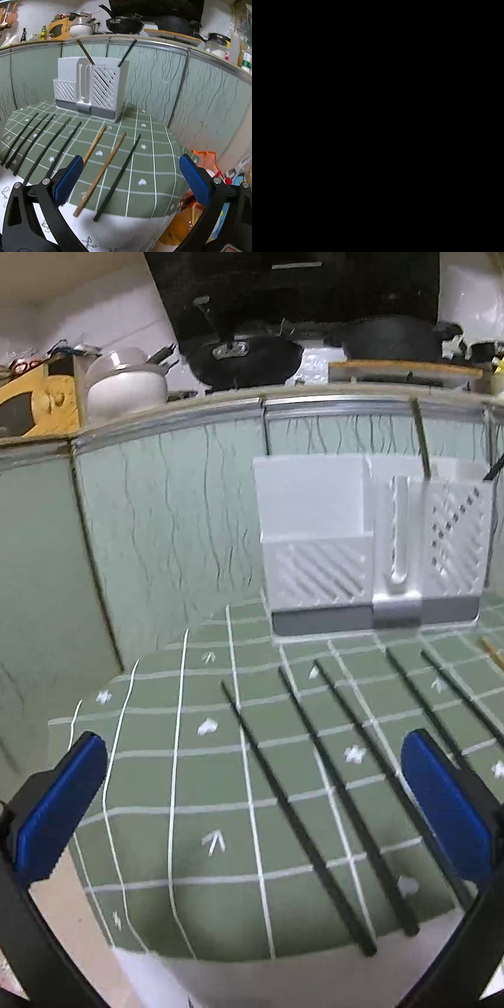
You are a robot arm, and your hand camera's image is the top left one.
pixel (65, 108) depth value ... 14.9 inches.
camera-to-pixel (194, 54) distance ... 16.6 inches.
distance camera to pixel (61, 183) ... 2.6 inches.
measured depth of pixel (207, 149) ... 24.1 inches.
